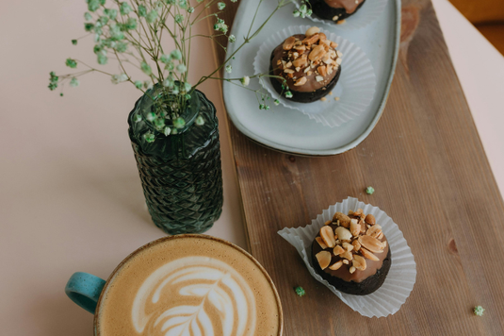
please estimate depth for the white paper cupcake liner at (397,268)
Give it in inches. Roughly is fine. 18 in
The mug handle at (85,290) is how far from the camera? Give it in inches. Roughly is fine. 15 in
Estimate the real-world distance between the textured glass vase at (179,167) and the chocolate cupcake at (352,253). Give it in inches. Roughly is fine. 5 in
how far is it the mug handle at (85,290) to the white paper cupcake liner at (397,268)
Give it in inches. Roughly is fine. 9 in
